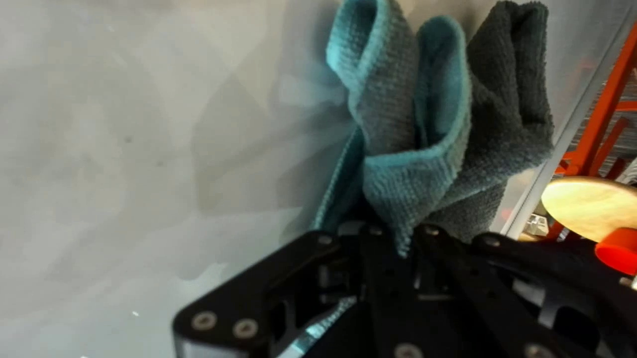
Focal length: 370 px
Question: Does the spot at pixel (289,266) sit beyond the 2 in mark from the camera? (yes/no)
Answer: yes

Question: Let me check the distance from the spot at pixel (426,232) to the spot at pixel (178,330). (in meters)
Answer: approximately 0.087 m

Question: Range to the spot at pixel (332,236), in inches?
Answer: approximately 4.8 in

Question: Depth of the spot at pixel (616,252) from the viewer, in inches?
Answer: approximately 43.5 in

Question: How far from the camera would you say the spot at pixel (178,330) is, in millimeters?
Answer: approximately 78 mm

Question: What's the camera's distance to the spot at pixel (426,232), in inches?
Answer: approximately 5.1 in

